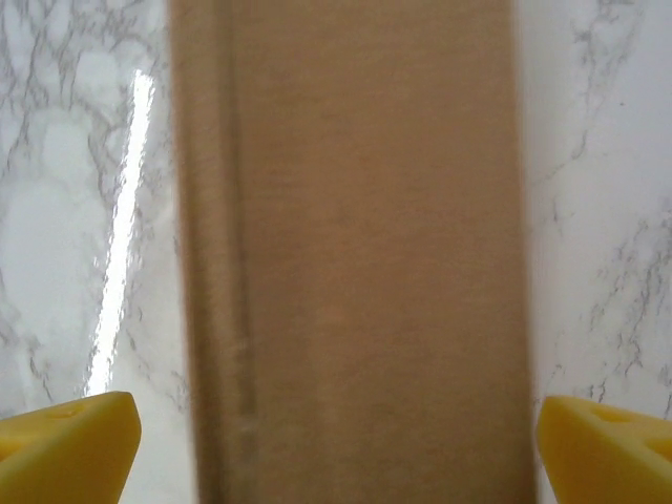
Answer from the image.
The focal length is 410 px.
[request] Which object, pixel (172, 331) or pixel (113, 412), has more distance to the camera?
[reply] Pixel (172, 331)
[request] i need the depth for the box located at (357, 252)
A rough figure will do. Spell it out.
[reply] Twenty-one centimetres
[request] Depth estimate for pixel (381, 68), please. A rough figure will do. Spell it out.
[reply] Twenty-two centimetres
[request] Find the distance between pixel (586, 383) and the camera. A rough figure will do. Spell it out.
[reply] Twenty-four centimetres
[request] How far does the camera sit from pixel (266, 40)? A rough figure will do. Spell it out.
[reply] Twenty-one centimetres
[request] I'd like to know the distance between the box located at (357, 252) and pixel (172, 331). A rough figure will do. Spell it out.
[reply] Eleven centimetres
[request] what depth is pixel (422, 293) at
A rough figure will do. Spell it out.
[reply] Twenty-one centimetres
